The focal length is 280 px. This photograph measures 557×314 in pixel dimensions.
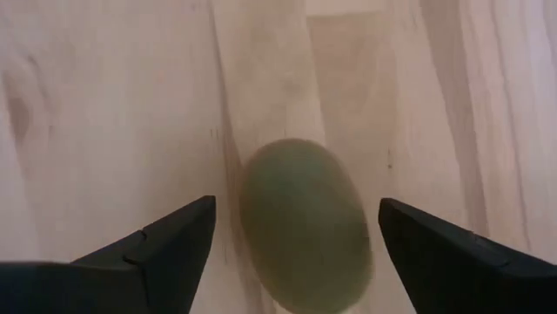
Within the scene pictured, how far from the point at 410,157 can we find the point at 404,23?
7.4cm

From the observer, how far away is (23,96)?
120 mm

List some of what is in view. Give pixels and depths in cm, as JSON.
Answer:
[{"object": "olive-green oval fruit", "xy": [305, 224], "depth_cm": 12.9}]

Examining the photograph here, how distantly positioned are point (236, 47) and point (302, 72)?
0.115 feet

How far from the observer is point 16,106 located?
0.393 ft

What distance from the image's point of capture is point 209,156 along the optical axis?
135 mm

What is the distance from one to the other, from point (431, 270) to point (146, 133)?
4.82 inches

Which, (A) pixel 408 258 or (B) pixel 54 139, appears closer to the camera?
(A) pixel 408 258

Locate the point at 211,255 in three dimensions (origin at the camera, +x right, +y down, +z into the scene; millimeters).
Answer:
(-31, 47, 135)

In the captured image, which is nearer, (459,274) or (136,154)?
(459,274)

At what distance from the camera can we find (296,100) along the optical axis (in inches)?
5.61

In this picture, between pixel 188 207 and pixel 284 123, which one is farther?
pixel 284 123

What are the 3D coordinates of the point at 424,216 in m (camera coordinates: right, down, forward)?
(0.045, 0.018, 0.086)

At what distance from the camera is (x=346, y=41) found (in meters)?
0.147

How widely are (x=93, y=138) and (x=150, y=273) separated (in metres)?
0.090

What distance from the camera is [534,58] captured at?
0.559 ft

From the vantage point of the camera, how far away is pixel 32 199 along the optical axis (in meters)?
0.121

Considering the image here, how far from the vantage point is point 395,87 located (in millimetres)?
153
